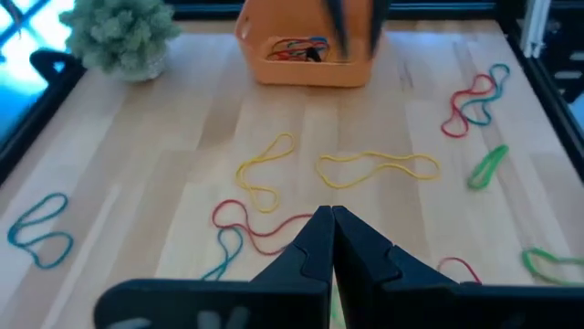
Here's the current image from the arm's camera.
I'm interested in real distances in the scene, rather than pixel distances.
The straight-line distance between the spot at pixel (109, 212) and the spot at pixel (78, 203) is 4.7 centimetres.
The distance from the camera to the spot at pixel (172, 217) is 33.9 centimetres.
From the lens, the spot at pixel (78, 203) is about 35.6 centimetres away.
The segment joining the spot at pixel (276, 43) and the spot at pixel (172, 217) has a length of 33.5 centimetres.
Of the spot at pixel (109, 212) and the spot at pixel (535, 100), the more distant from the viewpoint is the spot at pixel (535, 100).
